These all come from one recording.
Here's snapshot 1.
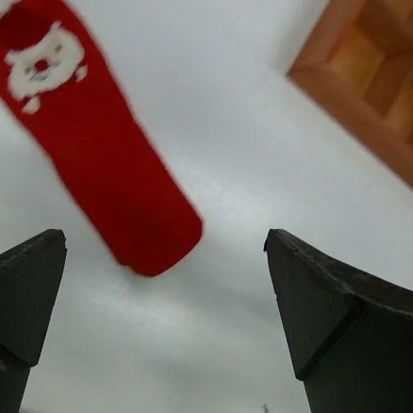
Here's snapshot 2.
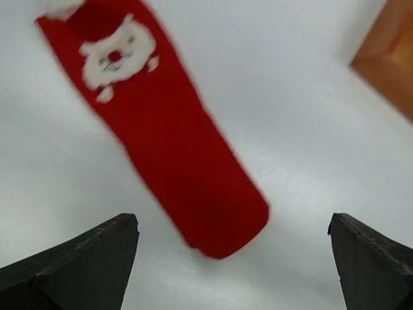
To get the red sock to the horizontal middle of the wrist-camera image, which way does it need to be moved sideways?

right

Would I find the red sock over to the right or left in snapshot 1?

left

